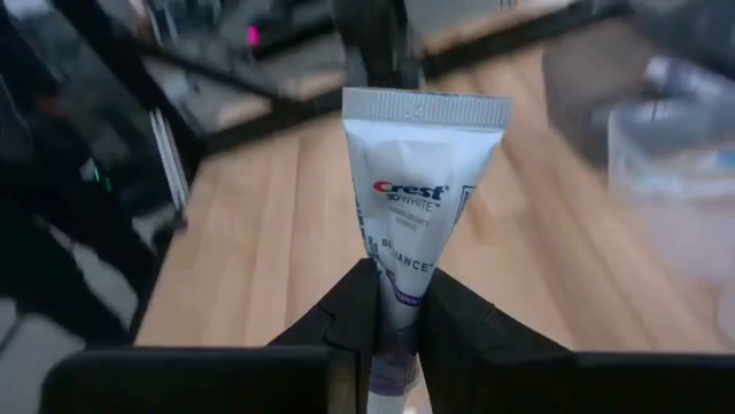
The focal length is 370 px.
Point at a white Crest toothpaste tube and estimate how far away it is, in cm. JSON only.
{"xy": [425, 136], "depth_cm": 8.1}
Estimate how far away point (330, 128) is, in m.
0.608
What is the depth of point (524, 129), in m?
0.458
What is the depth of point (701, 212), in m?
0.316
